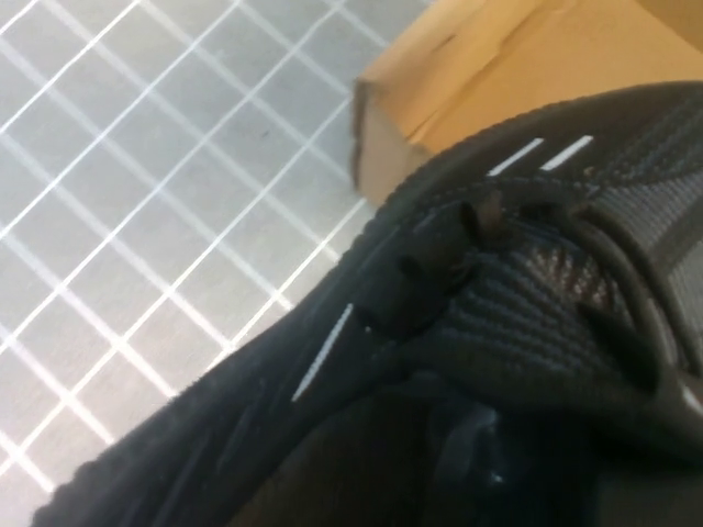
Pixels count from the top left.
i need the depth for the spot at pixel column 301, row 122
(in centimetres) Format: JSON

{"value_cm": 40.2}

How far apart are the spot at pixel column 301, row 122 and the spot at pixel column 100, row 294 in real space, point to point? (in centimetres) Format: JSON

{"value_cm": 15.6}

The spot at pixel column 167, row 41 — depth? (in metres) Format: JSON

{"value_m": 0.415}

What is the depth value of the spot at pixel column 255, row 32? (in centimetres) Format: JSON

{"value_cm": 41.6}

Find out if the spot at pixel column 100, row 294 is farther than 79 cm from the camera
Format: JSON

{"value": false}

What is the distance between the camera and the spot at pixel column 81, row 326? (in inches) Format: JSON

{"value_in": 14.9}

